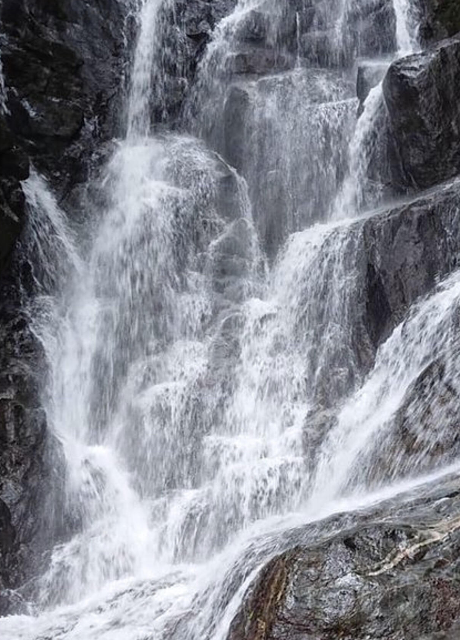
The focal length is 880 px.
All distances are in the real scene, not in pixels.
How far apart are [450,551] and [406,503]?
3.35ft

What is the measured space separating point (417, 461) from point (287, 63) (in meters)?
11.0

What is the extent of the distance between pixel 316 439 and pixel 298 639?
5.22 m

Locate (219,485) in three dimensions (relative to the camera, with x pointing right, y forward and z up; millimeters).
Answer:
(-135, 12000, -2216)

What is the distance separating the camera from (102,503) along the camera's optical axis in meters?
12.5

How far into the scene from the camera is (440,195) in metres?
13.3

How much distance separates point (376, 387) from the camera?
1158 cm

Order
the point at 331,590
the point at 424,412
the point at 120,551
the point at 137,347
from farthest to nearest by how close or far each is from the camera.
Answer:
1. the point at 137,347
2. the point at 120,551
3. the point at 424,412
4. the point at 331,590

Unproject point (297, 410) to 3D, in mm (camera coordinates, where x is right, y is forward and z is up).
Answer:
(973, 12836, -1299)

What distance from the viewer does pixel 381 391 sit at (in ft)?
37.3

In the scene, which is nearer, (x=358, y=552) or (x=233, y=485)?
(x=358, y=552)

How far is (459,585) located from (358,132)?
1073cm

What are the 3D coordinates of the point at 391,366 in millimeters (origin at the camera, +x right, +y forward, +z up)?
(2118, 11583, -605)

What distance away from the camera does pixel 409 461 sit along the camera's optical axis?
9274 mm

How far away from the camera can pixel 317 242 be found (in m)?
14.5

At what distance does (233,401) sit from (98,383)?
7.53ft

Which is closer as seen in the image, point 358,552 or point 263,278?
point 358,552

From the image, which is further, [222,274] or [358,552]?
[222,274]

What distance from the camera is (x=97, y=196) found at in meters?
16.3

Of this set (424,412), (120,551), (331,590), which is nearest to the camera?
(331,590)

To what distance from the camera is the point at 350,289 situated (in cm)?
1360

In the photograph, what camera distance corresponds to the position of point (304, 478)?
36.9ft

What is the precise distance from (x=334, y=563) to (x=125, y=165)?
37.3 feet
